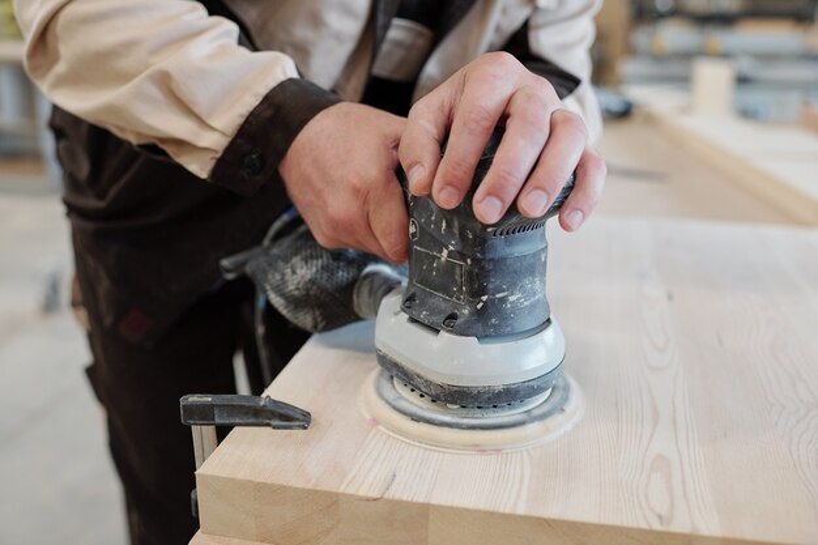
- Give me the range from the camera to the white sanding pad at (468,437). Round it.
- ~87 cm
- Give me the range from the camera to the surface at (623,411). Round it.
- ~91 cm
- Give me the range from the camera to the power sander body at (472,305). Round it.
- ~88 cm
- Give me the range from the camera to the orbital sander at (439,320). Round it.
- ~89 cm
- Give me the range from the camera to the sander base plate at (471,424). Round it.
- ~88 cm
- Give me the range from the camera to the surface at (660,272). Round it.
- ~121 cm
